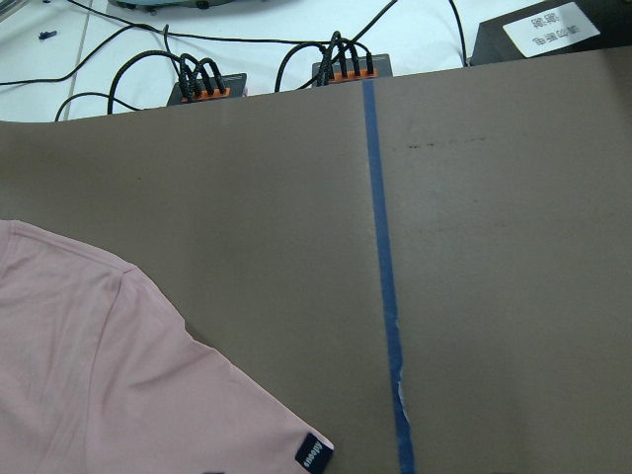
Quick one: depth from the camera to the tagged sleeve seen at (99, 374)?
350 mm.
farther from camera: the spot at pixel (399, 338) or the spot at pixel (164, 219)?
The spot at pixel (164, 219).
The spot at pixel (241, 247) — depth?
377 mm.
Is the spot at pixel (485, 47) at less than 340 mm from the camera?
No.
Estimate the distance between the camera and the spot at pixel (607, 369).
303 mm.
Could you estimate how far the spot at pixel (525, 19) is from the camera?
469 mm.
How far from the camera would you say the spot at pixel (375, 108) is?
412 mm.
